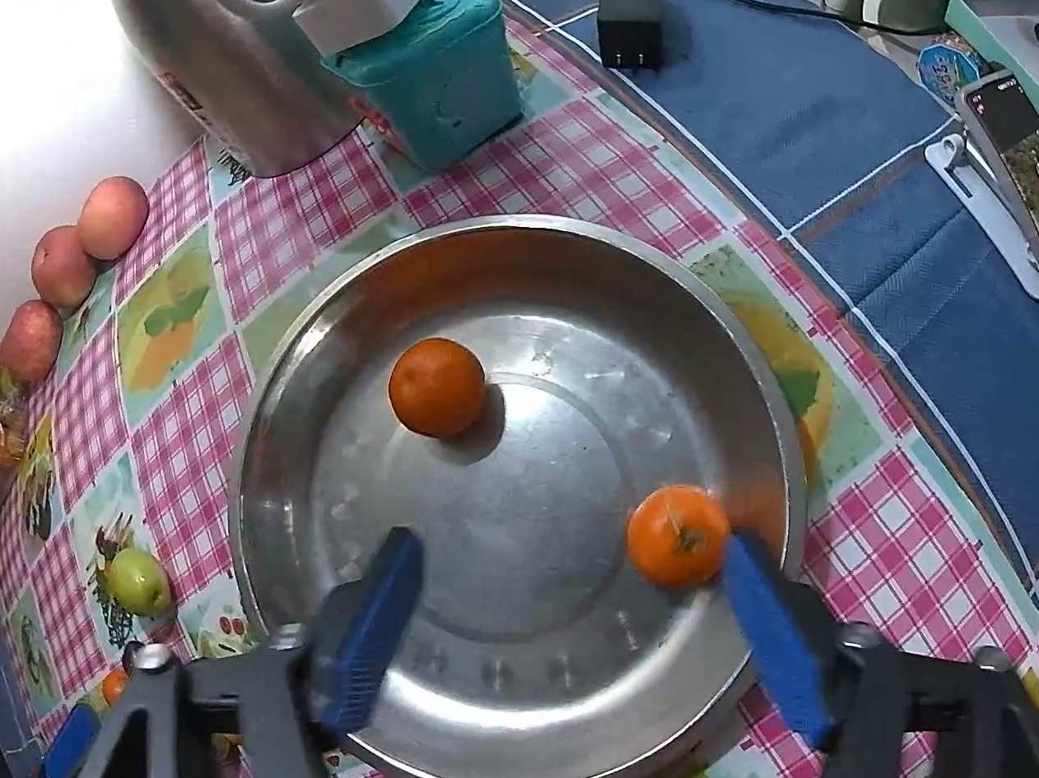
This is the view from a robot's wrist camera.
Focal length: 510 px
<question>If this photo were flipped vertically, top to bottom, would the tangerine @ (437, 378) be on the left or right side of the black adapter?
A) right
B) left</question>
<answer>B) left</answer>
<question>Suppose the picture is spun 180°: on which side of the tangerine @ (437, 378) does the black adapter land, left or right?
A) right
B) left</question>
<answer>B) left</answer>
